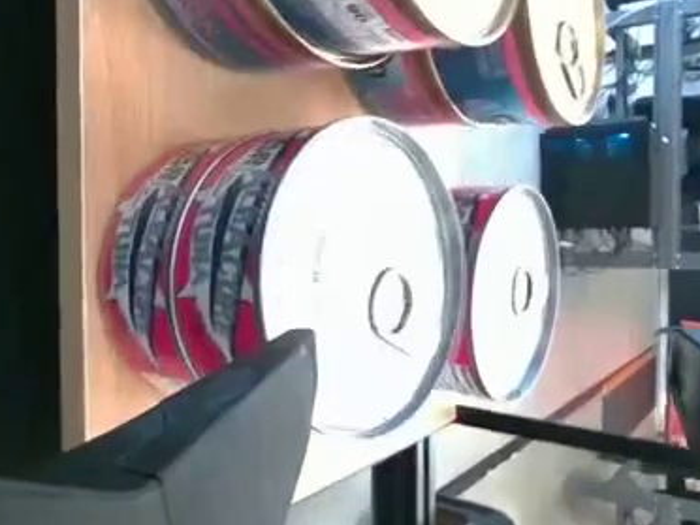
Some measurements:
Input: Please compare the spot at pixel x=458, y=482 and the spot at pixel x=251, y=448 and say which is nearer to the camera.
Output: The spot at pixel x=251, y=448 is nearer.
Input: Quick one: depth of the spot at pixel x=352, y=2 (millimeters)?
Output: Approximately 157mm.
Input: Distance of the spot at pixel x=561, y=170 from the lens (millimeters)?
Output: The depth is 2671mm.
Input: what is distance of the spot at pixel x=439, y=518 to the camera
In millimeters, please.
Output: Somewhere near 389mm.
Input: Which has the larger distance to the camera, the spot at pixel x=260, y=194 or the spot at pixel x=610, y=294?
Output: Looks like the spot at pixel x=610, y=294.
